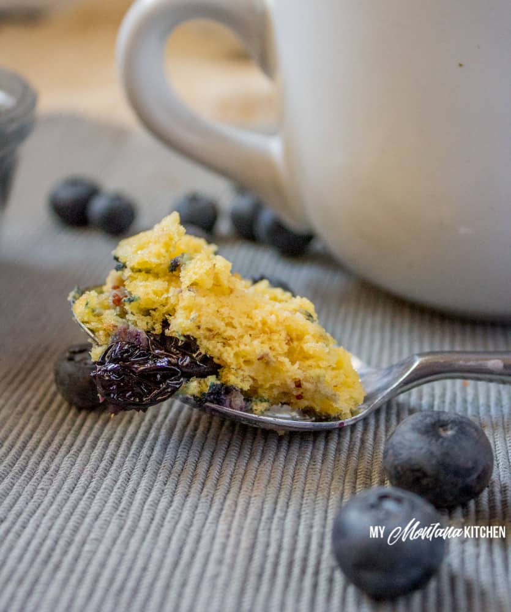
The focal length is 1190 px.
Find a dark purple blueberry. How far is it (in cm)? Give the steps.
Location: (149, 370)
Opposite edges: (96, 384), (208, 357)
Apparent size = sqrt((208 - 96)**2 + (384 - 357)**2) = 115 px
True size ~ 1.7 cm
Depth = focal length * true size / apparent size = 1190 * 1.7 / 115 = 17.6 cm
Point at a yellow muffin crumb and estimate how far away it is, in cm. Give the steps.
Location: (222, 322)
Opposite edges: (117, 266), (361, 393)
Apparent size = sqrt((361 - 117)**2 + (393 - 266)**2) = 275 px
True size ~ 4.1 cm
Depth = focal length * true size / apparent size = 1190 * 4.1 / 275 = 17.7 cm
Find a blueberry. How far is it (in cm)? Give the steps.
Location: (377, 551)
Opposite edges: (359, 494), (414, 589)
Apparent size = sqrt((414 - 359)**2 + (589 - 494)**2) = 110 px
True size ~ 1.4 cm
Depth = focal length * true size / apparent size = 1190 * 1.4 / 110 = 15.1 cm
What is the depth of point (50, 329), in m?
0.213
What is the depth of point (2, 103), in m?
0.217
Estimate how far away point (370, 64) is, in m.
0.187
